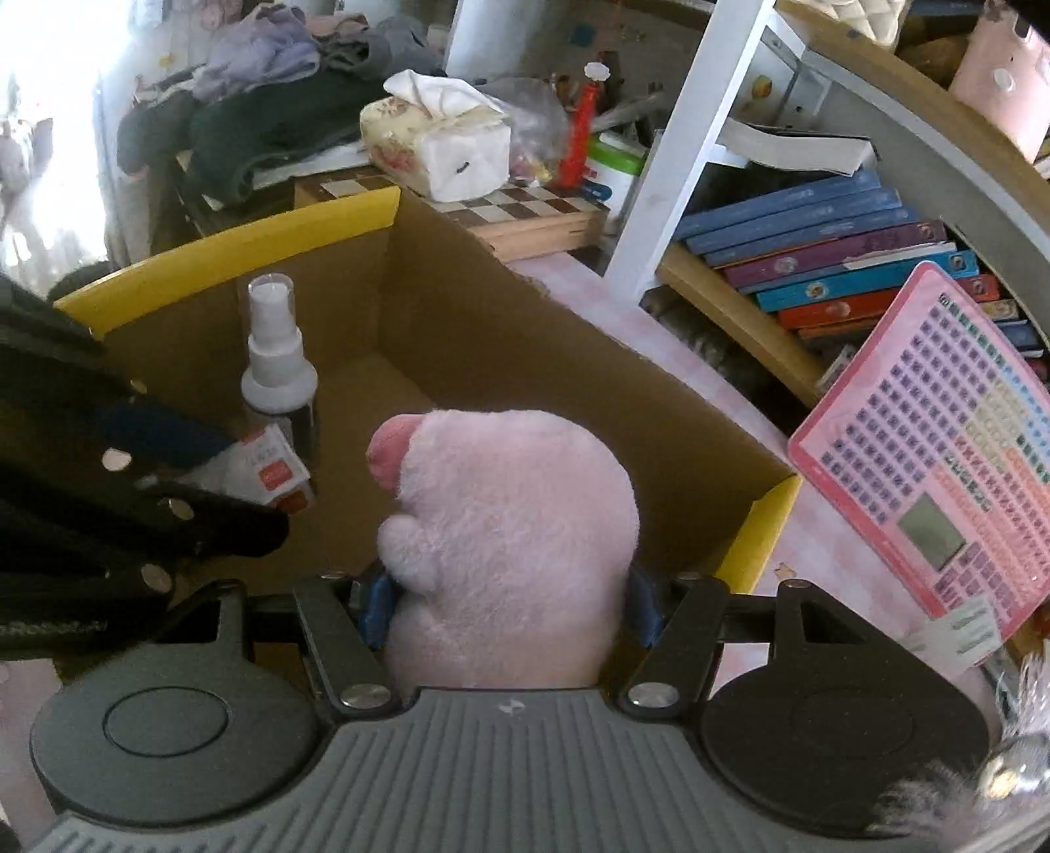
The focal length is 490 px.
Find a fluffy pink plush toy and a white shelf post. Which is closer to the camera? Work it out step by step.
Fluffy pink plush toy: at (512, 543), depth ≈ 10.6 cm
White shelf post: at (697, 90), depth ≈ 30.5 cm
Depths: 10.6 < 30.5
Answer: fluffy pink plush toy
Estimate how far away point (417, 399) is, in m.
0.299
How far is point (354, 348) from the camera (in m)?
0.299
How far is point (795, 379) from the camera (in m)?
0.382
